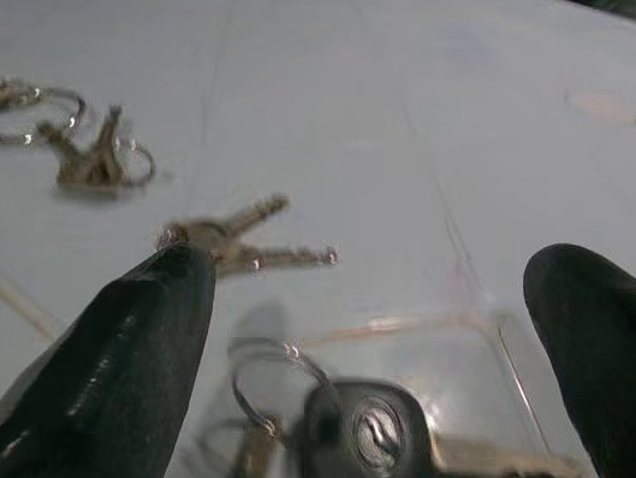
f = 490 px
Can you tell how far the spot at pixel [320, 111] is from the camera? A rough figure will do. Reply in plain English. The depth of the spot at pixel [320, 111] is 26 cm.
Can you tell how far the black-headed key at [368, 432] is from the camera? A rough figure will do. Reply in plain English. The depth of the black-headed key at [368, 432] is 12 cm.
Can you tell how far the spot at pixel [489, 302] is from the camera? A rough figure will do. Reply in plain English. The depth of the spot at pixel [489, 302] is 17 cm.
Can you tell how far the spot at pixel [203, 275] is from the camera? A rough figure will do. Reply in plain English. The depth of the spot at pixel [203, 275] is 9 cm.
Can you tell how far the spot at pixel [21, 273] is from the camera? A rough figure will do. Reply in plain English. The depth of the spot at pixel [21, 273] is 15 cm.
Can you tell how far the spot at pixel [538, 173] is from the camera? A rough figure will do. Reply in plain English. The depth of the spot at pixel [538, 173] is 25 cm.
